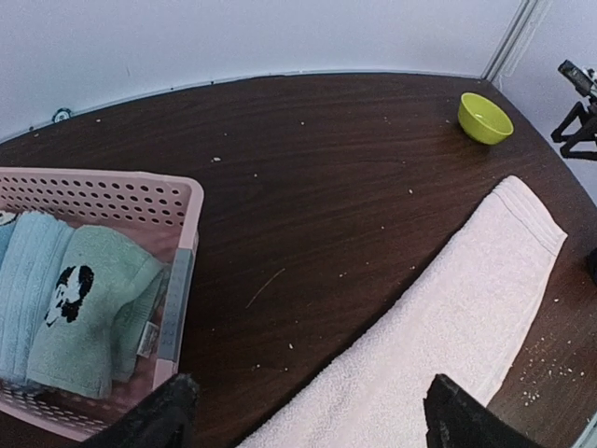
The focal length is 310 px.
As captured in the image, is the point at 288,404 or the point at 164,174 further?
the point at 164,174

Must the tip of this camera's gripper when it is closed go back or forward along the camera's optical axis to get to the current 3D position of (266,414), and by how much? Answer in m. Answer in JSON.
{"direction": "forward", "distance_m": 0.141}

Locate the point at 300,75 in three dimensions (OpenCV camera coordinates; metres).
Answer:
(-0.010, -0.277, 0.505)

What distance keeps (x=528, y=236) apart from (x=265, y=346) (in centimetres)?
40.6

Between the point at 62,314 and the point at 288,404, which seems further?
the point at 288,404

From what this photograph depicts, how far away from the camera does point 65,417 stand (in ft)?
0.557

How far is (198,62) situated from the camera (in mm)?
445

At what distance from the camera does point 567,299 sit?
353mm

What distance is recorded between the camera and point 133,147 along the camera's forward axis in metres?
0.360

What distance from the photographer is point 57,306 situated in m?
0.182

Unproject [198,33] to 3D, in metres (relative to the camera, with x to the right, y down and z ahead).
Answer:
(-0.167, -0.310, 0.400)

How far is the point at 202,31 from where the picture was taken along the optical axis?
1.317 feet

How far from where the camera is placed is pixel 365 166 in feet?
1.330

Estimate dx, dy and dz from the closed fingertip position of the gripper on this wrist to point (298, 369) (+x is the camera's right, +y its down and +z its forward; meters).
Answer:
(-0.008, 0.067, 0.167)

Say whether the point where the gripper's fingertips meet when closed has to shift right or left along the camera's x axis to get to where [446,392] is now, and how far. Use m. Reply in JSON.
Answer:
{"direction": "right", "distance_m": 0.038}

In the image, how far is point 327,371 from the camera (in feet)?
0.856

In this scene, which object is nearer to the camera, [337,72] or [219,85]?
[219,85]

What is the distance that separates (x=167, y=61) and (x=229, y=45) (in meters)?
0.104

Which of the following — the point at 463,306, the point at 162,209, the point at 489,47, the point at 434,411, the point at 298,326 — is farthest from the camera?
the point at 489,47

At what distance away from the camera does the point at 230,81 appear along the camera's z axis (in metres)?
0.465

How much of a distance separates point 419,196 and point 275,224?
0.640 ft

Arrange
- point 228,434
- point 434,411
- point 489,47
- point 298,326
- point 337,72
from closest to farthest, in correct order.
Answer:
point 434,411 < point 228,434 < point 298,326 < point 337,72 < point 489,47

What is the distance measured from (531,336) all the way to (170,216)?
17.07 inches

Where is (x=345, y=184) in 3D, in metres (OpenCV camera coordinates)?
(0.048, -0.060, 0.382)

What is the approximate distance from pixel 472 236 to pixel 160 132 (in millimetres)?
438

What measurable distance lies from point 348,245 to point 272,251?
0.269 ft

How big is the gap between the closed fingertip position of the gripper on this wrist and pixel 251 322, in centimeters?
19.1
